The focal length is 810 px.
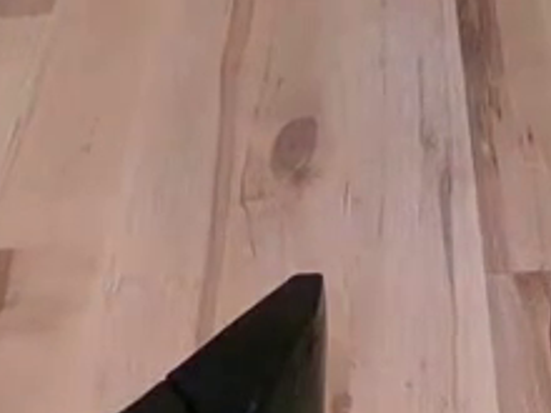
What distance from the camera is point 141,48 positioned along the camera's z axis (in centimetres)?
35.8

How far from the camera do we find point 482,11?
333 millimetres

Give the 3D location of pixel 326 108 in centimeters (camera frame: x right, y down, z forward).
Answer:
(2.1, -3.8, 31.7)

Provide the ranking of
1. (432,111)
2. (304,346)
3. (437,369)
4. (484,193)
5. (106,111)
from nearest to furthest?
1. (304,346)
2. (437,369)
3. (484,193)
4. (432,111)
5. (106,111)

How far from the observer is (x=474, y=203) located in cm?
27.8

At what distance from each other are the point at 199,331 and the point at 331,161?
0.079 metres

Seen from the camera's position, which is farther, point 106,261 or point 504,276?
point 106,261

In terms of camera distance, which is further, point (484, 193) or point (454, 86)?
point (454, 86)

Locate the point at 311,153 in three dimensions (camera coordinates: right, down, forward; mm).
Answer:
(15, -20, 305)

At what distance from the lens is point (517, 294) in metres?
0.256

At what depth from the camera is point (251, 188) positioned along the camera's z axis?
301 millimetres

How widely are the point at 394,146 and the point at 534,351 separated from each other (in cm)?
9.4

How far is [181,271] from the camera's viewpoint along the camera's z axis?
28.7cm

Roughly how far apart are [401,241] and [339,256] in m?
0.022

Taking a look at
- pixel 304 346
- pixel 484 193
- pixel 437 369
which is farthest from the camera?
pixel 484 193

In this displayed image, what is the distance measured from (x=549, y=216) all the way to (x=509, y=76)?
0.220ft

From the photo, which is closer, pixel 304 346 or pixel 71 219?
pixel 304 346

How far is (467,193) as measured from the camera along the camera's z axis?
11.06 inches

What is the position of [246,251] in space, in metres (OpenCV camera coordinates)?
(-0.009, 0.015, 0.286)

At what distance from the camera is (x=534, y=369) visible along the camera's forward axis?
0.240 metres

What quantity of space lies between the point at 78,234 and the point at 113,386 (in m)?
0.064

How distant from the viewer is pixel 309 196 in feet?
0.967

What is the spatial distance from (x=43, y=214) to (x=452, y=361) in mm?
160
